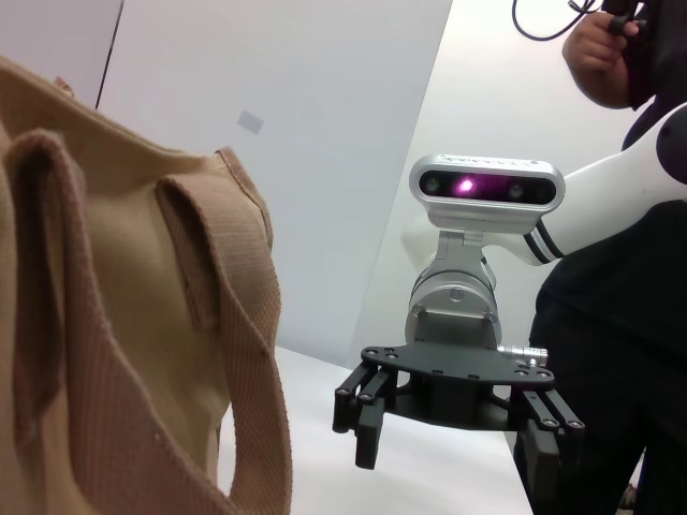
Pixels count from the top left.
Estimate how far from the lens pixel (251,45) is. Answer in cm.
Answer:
Roughly 88.9 centimetres.
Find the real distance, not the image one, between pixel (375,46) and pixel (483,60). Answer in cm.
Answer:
Roughly 88.9 centimetres.
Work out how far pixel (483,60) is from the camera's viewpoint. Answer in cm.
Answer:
Roughly 168.4 centimetres.
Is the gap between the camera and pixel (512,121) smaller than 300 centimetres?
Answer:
Yes.
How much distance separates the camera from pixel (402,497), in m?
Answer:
Roughly 0.515 metres.
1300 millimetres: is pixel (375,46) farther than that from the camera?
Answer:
No.
